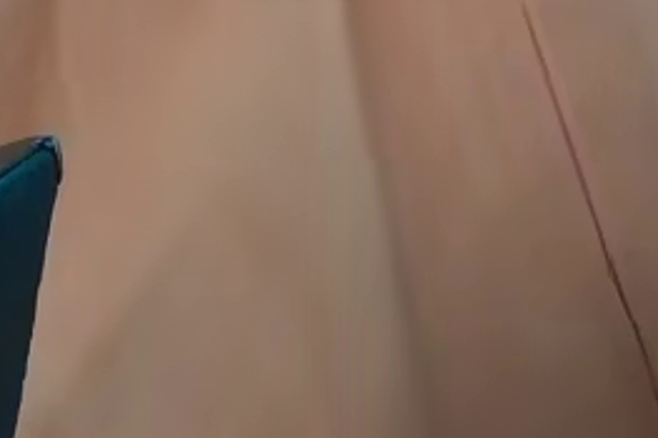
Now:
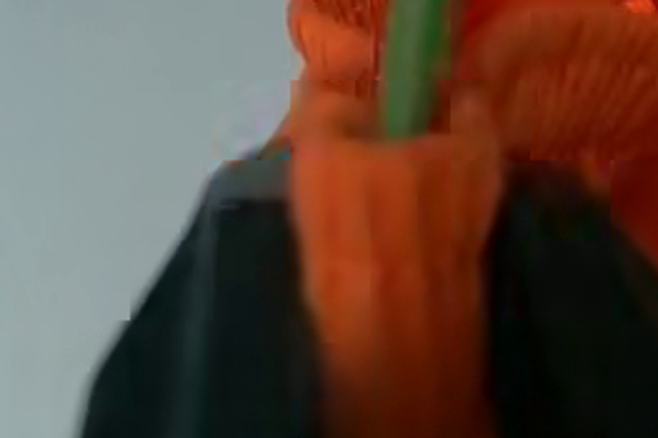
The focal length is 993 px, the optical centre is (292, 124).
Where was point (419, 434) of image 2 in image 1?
moved
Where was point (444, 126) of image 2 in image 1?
moved
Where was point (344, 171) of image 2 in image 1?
moved
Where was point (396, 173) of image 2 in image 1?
moved
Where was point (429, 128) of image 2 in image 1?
moved
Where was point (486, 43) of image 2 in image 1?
moved
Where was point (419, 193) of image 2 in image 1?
moved
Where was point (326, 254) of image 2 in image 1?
moved
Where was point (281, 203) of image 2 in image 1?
on the gripper
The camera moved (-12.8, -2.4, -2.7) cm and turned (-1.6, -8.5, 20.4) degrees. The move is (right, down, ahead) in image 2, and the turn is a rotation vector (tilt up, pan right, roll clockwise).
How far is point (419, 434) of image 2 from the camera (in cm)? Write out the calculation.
In image 1: it moved, so can't triangulate
Depth by eye ≈ 6.5 cm
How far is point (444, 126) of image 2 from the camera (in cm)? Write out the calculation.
In image 1: it moved, so can't triangulate
Depth by eye ≈ 7.4 cm
